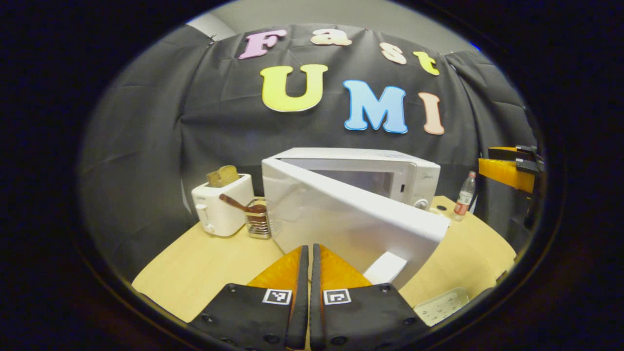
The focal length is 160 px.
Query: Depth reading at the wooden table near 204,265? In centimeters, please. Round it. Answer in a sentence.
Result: The photo places the wooden table near 204,265 at a depth of 27 centimetres.
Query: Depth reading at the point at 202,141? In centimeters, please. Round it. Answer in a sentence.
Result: The photo places the point at 202,141 at a depth of 66 centimetres.
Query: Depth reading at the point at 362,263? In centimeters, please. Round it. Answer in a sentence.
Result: The photo places the point at 362,263 at a depth of 12 centimetres.
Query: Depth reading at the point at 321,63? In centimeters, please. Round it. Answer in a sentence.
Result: The photo places the point at 321,63 at a depth of 62 centimetres.
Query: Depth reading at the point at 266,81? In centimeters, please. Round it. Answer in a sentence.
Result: The photo places the point at 266,81 at a depth of 64 centimetres.
